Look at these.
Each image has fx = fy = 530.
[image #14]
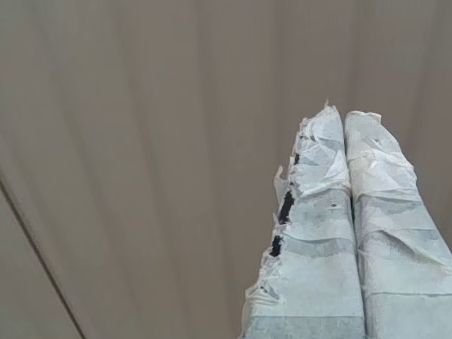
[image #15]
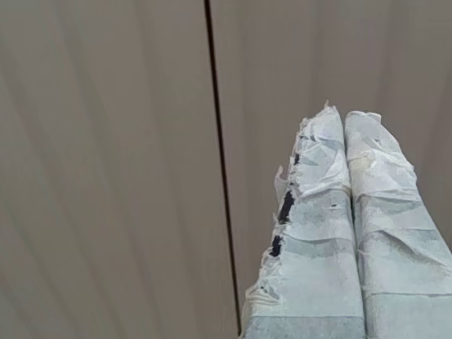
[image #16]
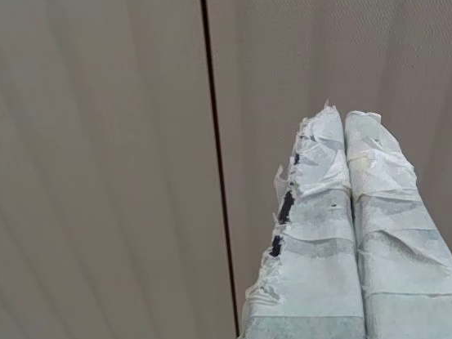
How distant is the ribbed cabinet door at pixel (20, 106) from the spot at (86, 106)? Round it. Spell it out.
Four centimetres
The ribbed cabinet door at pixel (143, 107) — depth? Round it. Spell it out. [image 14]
Thirty-three centimetres
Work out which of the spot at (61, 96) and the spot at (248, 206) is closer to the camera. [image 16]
The spot at (61, 96)
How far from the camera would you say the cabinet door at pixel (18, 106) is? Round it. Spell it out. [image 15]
Thirty-four centimetres
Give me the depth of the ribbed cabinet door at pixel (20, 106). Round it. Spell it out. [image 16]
Thirty-three centimetres
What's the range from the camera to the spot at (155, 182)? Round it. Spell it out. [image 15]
Thirty-nine centimetres
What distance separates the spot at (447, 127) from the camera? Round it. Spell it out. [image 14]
Thirty-three centimetres
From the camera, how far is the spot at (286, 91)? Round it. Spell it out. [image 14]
Thirty-two centimetres
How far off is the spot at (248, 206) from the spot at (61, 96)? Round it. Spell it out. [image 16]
Fifteen centimetres
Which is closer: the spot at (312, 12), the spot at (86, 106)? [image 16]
The spot at (312, 12)
